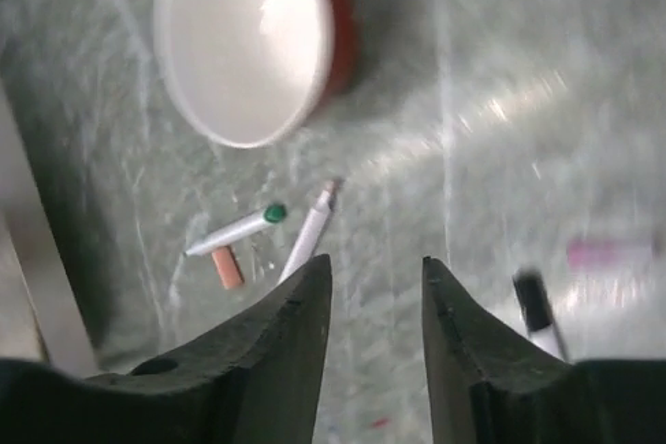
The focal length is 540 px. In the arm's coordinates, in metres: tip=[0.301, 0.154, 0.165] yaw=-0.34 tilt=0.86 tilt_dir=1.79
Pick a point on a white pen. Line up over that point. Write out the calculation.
White pen: at (320, 212)
Where the gripper would land: (539, 197)
Error right in the image ≈ -0.142 m
Error up in the image ≈ -0.023 m
Image right, in the arm's axes = (cos(yaw), sin(yaw)) = (cos(-0.34), sin(-0.34)) = (0.943, -0.333)
Image up, in the arm's axes = (-sin(yaw), cos(yaw)) = (0.333, 0.943)
Move = error right × image right + error up × image up = -0.142 × (0.943, -0.333) + (-0.023) × (0.333, 0.943) = (-0.142, 0.026) m
Goal = tip + move = (0.301, 0.154) + (-0.142, 0.026) = (0.159, 0.180) m
Distance to move = √((-0.142)² + 0.026²) = 0.144 m
Lined up before the move (within 0.02 m)? 0.144 ≥ 0.02, so no
